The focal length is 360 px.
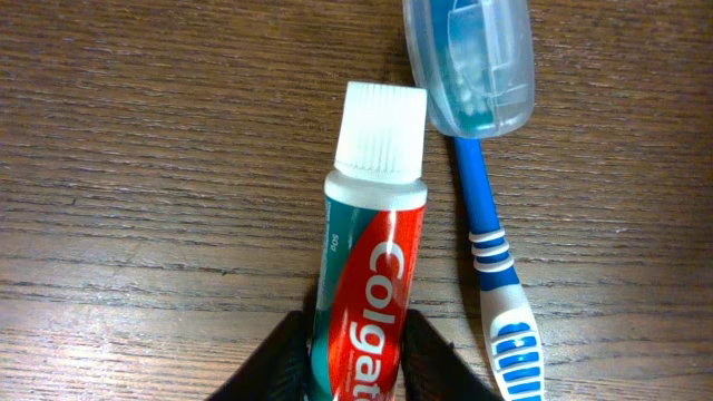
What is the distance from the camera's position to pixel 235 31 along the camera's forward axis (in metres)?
0.08

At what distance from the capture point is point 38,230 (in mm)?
92

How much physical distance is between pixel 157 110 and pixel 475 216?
80 mm

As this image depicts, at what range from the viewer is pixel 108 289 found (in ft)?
0.32

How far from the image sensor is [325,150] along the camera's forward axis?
88 millimetres

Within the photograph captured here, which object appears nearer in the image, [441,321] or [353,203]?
[353,203]

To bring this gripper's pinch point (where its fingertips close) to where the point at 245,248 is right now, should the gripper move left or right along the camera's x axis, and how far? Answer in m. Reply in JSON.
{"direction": "left", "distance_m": 0.028}

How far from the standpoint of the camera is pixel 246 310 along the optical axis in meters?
0.10

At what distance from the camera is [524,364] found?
0.09m

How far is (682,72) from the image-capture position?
3.30 inches

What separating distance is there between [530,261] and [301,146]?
0.220 ft

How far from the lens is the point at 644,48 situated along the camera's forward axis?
0.270 feet

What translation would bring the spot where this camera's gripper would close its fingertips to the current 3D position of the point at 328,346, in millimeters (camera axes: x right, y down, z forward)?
(-5, -2, -16)

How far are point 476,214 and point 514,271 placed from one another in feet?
0.05

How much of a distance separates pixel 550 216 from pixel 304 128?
0.07 meters

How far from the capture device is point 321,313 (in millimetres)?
80

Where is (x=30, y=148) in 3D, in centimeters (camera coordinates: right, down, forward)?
(-7.9, -1.3, 8.7)

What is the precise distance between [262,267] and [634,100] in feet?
0.33

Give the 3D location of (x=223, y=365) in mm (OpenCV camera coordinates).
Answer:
(-39, 47, 103)

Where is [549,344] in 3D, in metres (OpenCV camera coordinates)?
(0.055, 0.041, 0.103)

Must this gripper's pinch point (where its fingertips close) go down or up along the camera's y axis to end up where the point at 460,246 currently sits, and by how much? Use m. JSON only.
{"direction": "up", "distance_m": 0.022}

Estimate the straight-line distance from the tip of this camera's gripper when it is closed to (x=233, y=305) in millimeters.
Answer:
33

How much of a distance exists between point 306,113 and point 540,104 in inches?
2.19
